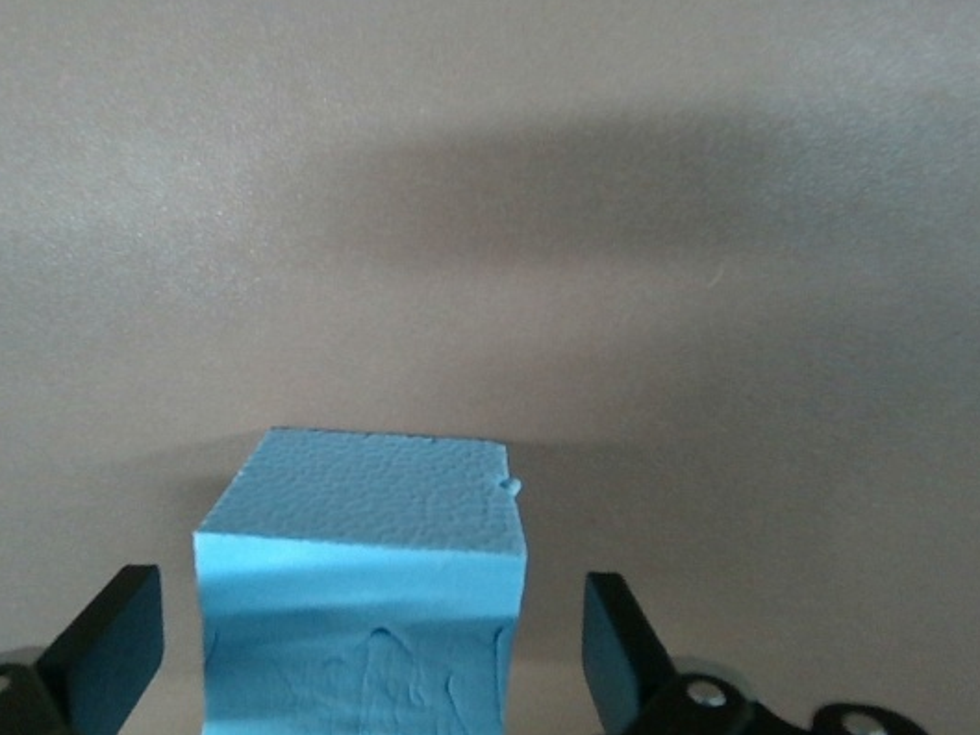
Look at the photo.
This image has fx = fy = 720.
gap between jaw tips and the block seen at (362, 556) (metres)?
0.055
